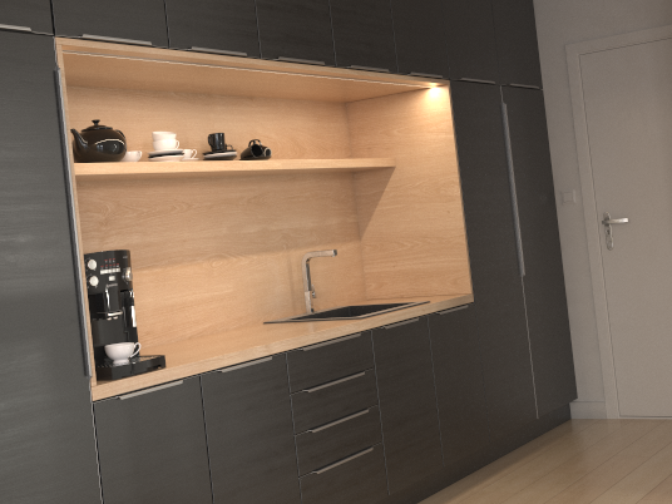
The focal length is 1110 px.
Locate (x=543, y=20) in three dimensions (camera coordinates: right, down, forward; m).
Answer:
(1.19, -1.33, 6.44)

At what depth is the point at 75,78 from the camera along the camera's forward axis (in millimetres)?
3936

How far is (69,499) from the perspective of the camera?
3.17 metres

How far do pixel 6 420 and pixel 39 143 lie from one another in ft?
2.60

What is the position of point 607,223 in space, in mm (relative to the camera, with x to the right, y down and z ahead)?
(1517, -161, 6335)

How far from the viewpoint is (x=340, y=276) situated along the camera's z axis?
558 cm

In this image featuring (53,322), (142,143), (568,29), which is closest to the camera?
(53,322)

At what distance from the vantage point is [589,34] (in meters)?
6.30

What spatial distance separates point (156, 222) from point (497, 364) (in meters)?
2.05

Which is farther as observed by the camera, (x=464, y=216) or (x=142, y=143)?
(x=464, y=216)

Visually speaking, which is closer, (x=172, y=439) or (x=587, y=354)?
(x=172, y=439)

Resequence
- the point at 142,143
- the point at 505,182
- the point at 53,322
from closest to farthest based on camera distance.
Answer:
the point at 53,322 → the point at 142,143 → the point at 505,182

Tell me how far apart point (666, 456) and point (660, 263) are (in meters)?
1.24

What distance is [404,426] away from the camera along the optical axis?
481 cm

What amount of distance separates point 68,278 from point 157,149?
1120 millimetres

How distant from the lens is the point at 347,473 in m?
4.41

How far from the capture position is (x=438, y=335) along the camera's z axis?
513 cm

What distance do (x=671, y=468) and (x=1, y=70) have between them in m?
3.54

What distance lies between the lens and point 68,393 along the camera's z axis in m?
3.19

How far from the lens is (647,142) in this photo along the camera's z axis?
6183 mm

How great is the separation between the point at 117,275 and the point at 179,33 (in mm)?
858

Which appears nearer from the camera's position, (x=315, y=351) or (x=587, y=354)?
(x=315, y=351)

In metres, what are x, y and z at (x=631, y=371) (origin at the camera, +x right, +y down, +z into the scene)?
(1.64, 0.66, 6.34)
